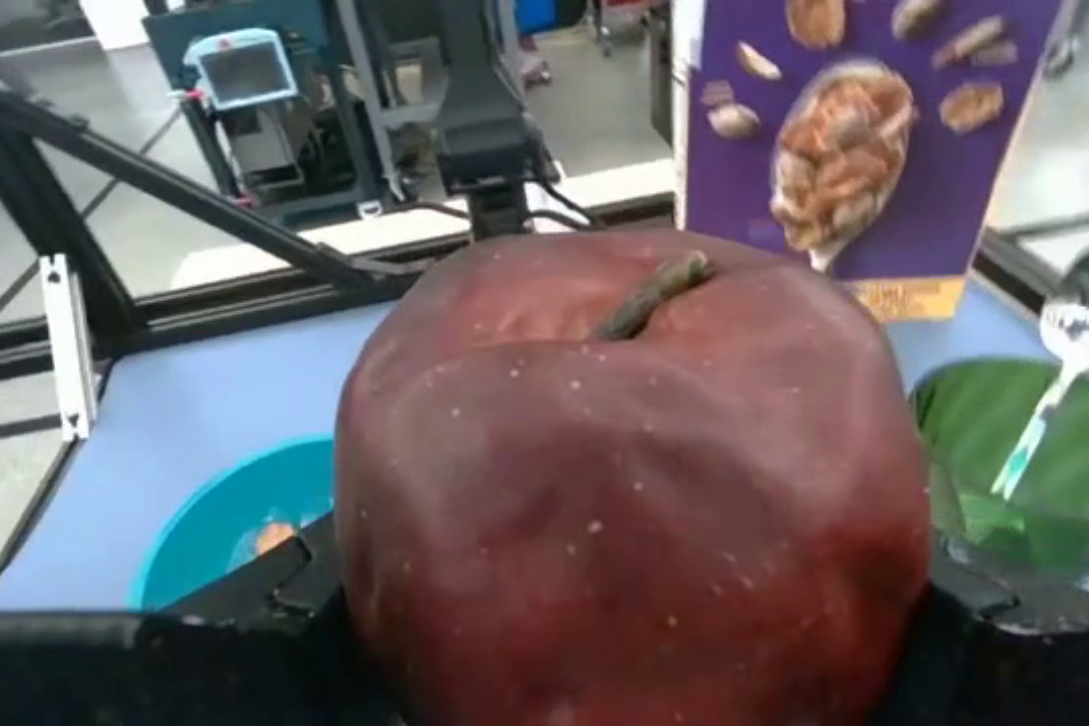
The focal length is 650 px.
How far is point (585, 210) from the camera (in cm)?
62.6
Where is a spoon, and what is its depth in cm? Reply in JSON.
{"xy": [1075, 337], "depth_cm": 25.6}
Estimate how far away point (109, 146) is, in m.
0.494
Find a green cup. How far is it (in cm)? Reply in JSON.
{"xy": [1063, 454], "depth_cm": 27.3}
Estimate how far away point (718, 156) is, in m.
0.414
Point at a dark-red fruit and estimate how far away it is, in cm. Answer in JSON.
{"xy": [628, 404], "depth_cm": 5.8}
